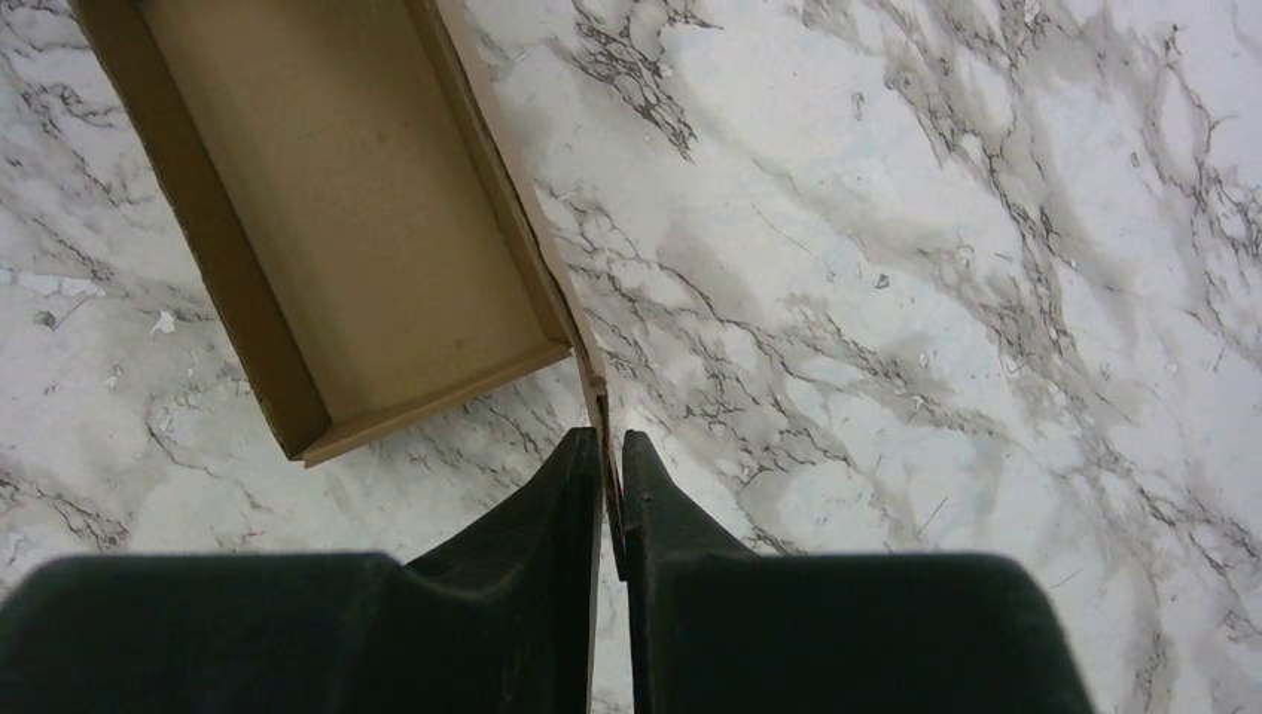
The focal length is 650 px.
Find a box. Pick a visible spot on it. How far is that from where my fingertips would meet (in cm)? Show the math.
Where the fingertips would meet: at (612, 442), depth ~ 14.9 cm
Box: at (326, 137), depth ~ 23.8 cm
Forward = object depth - fingertip depth = 23.8 - 14.9 = 8.9 cm
Right of the fingertips ~ -10.9 cm
Down from the fingertips ~ -10.2 cm
Distance = sqrt(forward**2 + right**2 + down**2) = sqrt(8.9**2 + (-10.9)**2 + (-10.2)**2) = 17.4 cm
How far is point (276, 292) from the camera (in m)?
0.24
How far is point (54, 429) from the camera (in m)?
0.23
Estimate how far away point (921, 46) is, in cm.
29.1
